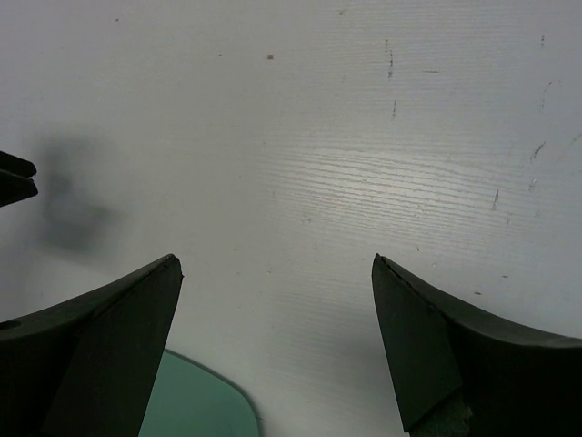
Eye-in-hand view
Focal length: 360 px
Estimate the camera's range to the spot at pixel (299, 364). (in inches) Roughly is fine.
Answer:
12 in
is the spot at pixel (259, 300) behind the spot at pixel (443, 114) depth-wise
Answer yes or no.
Answer:
yes
Which of the spot at pixel (547, 100) or the spot at pixel (332, 30) is the shorter distance from the camera?
Answer:
the spot at pixel (547, 100)
Give me the range from the camera to the spot at pixel (372, 238). (in inches) Roughly is fine.
Answer:
11 in
please estimate depth for the spot at pixel (562, 204)
(in inches) Roughly is fine.
Answer:
10 in
Determine the distance from the spot at pixel (259, 300) to the spot at pixel (332, 30). (in inches) Roughly is fine.
Answer:
10 in
Roughly how far is the spot at pixel (372, 238) from the spot at pixel (562, 204) in the actual scene in inches? Roughly is fine.
Answer:
5 in
